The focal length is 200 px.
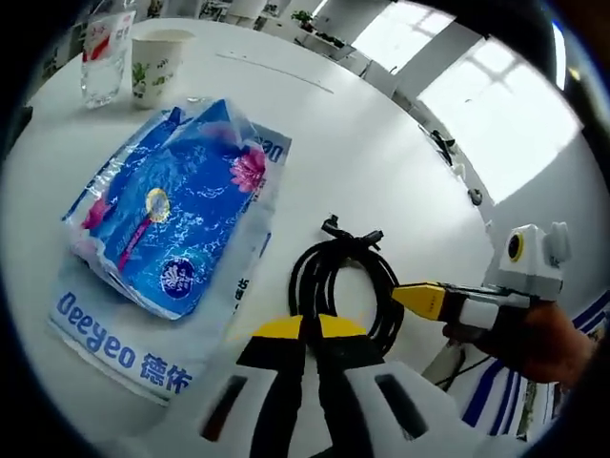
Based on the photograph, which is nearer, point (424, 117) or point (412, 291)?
point (412, 291)

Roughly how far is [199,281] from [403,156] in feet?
1.64

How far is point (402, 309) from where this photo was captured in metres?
0.17

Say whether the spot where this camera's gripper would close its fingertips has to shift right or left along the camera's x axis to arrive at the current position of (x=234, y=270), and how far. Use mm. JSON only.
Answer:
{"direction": "left", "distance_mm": 43}

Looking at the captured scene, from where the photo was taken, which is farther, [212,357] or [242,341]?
[242,341]

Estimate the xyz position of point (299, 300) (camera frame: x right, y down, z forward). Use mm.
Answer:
(-8, 51, 134)

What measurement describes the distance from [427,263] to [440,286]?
14.0 cm

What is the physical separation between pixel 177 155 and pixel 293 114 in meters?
0.20

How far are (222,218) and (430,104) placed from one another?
302.2 cm

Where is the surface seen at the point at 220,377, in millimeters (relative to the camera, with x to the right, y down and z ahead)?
(-31, 51, 50)

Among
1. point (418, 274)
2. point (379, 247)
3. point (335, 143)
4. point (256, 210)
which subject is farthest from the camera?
point (335, 143)

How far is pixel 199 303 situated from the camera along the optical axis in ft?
0.31

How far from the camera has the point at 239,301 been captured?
10.4cm

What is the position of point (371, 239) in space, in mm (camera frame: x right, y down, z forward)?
(55, 11, 180)

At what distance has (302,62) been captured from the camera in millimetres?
469

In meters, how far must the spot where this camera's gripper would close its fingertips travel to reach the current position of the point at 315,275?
0.03

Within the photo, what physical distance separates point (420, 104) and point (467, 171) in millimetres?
1143

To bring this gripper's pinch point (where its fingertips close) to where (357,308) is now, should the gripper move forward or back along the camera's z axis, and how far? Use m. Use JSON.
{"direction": "forward", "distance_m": 0.036}

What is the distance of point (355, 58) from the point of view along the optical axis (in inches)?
95.75

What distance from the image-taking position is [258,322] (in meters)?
0.12

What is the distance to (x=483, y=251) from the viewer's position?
25.33 inches

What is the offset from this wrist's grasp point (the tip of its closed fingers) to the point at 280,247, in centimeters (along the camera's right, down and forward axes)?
(-2.1, -3.5, 2.5)

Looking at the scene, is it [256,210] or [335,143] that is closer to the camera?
[256,210]

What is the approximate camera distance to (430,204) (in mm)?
390

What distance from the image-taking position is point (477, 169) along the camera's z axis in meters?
1.66

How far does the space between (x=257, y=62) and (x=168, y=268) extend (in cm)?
43.6

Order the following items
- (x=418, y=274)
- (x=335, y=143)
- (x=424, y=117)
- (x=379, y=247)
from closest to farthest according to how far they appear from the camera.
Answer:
(x=379, y=247), (x=418, y=274), (x=335, y=143), (x=424, y=117)
